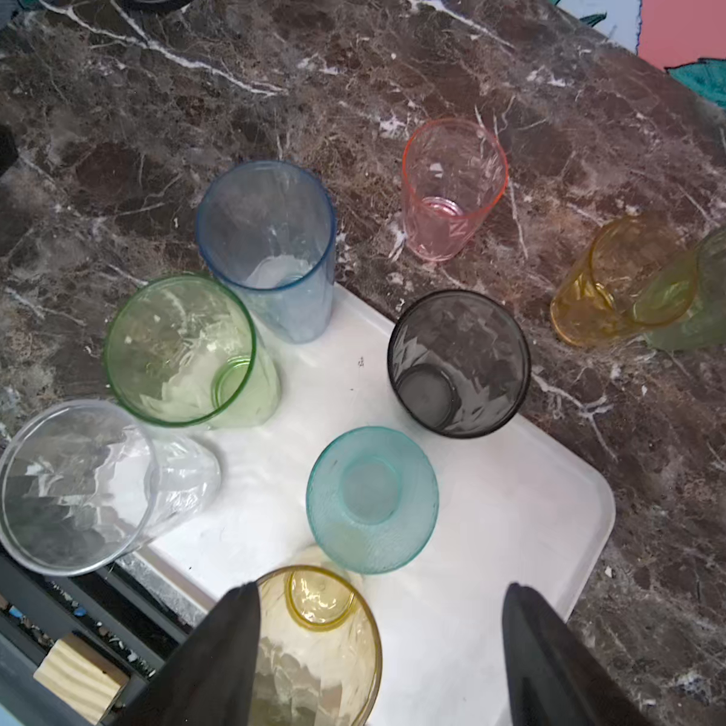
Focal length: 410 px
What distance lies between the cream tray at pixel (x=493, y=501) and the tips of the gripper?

Looks like 285 millimeters.

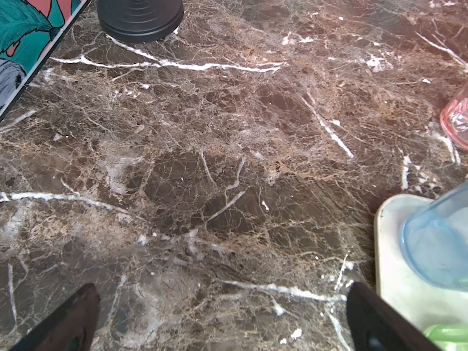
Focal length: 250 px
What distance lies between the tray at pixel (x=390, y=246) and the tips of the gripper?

Looks like 200 millimeters.

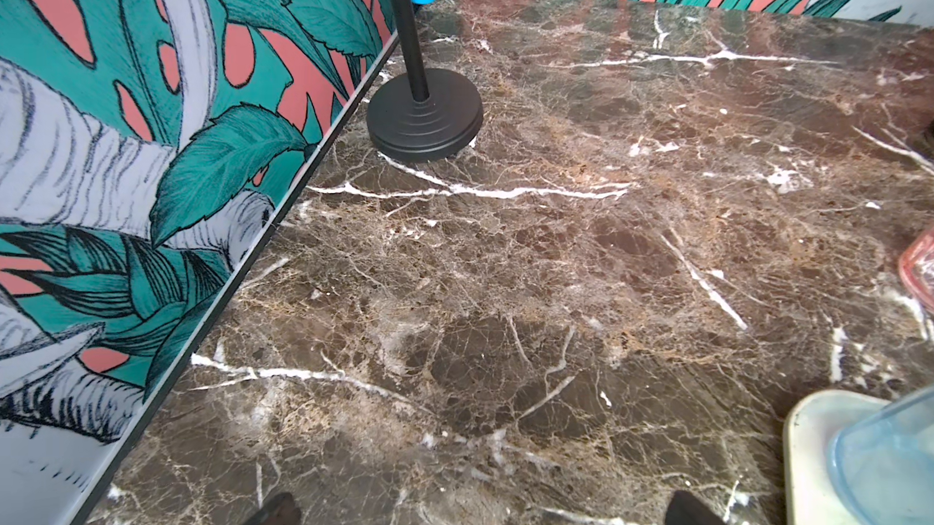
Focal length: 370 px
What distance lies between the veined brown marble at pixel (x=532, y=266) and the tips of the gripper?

Looks like 211 millimeters.

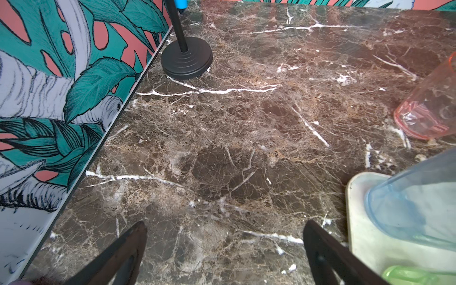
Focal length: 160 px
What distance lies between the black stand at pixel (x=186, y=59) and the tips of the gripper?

Looks like 324 millimeters.

